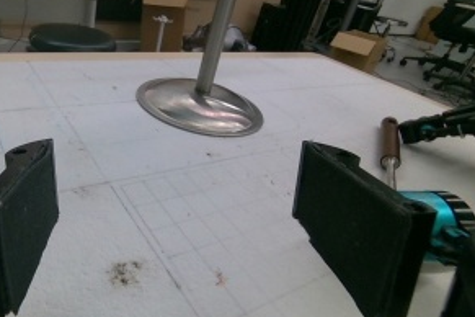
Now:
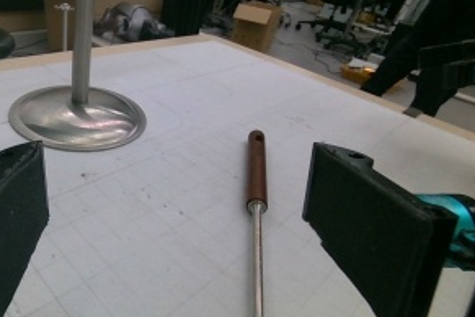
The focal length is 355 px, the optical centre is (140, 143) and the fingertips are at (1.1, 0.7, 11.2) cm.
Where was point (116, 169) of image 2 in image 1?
[239, 154]
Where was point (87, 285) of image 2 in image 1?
[222, 244]
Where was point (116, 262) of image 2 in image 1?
[247, 231]
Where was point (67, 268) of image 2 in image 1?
[202, 227]
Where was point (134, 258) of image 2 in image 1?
[264, 232]
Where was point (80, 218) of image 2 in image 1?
[210, 188]
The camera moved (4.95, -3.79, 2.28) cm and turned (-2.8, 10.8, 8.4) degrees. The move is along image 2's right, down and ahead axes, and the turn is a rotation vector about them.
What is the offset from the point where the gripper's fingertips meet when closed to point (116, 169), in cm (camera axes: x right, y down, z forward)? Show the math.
Same point in image 1: (239, 154)
Lens distortion: small
Without the rotation = (239, 154) rotated by (2.8, -10.8, -8.4) degrees = (169, 127)
Parallax in x = 169 - 116 = 53 px
Pixels from centre = 169 - 140 = 29 px
Depth = (focal length · move right - pixels from centre · move ahead) / parallax = (355 · 4.95 - 29 · 2.28) / 53 = (1757.25 - 66.12) / 53 = 1691.13 / 53 = 31.9 cm
Right of the camera = (x - centre x) · depth / focal length = (116 - 140) · 31.9 / 355 = -2.2 cm
Down from the camera = (y - centre y) · depth / focal length = (169 - 143) · 31.9 / 355 = 2.3 cm
Offset = (right, down, depth) - fingertips = (-2.2, 2.3, 31.9) - (1.1, 0.7, 11.2) = (-3.3, 1.6, 20.7) cm
Between the fingers? no
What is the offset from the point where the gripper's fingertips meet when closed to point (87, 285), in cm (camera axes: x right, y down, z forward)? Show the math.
Same point in image 1: (222, 244)
Lens distortion: small
Without the rotation = (222, 244) rotated by (2.8, -10.8, -8.4) degrees = (165, 215)
Parallax in x = 165 - 87 = 78 px
Pixels from centre = 165 - 140 = 25 px
Depth = (focal length · move right - pixels from centre · move ahead) / parallax = (355 · 4.95 - 25 · 2.28) / 78 = (1757.25 - 57) / 78 = 1700.25 / 78 = 21.8 cm
Right of the camera = (x - centre x) · depth / focal length = (87 - 140) · 21.8 / 355 = -3.3 cm
Down from the camera = (y - centre y) · depth / focal length = (285 - 143) · 21.8 / 355 = 8.7 cm
Offset = (right, down, depth) - fingertips = (-3.3, 8.7, 21.8) - (1.1, 0.7, 11.2) = (-4.4, 8.0, 10.6) cm
Between the fingers? no
